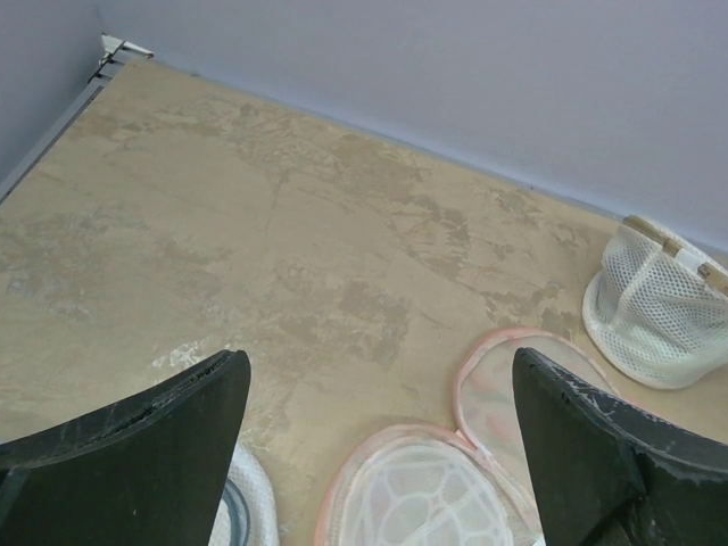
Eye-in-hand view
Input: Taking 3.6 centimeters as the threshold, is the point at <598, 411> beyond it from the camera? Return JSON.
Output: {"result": true}
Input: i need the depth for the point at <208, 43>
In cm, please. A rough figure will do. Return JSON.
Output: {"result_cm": 60}
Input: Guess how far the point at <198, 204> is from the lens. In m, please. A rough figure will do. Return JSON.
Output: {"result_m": 0.52}
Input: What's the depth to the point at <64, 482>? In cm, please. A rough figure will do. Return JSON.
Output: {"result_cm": 7}
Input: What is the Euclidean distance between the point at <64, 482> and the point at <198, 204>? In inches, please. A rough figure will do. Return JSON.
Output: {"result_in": 19}
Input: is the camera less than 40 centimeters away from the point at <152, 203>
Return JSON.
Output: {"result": false}
